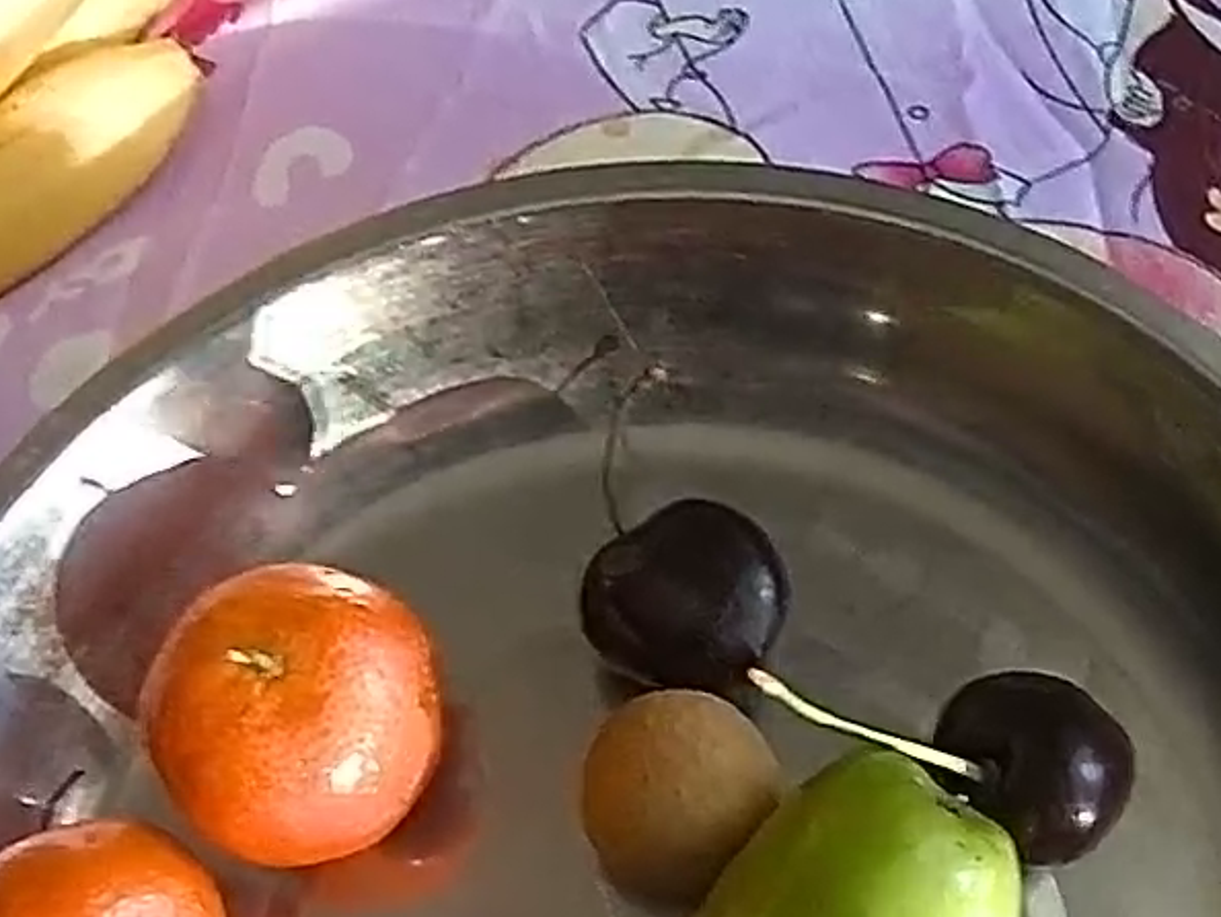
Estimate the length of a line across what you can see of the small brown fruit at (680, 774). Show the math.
Physical size ~ 2.6 cm
Edges: (605, 869), (733, 708)
Size in the image = sqrt((733 - 605)**2 + (869 - 708)**2) = 206 px
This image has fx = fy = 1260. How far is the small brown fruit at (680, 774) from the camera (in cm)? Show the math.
Distance from the camera = focal length * physical size / size in the image = 1260 * 2.6 / 206 = 15.9 cm
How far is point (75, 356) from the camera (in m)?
0.222
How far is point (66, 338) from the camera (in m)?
0.226
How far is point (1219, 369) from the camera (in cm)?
15.1
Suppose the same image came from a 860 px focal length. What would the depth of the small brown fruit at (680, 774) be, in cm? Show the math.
Distance from the camera = focal length * physical size / size in the image = 860 * 2.6 / 206 = 10.9 cm
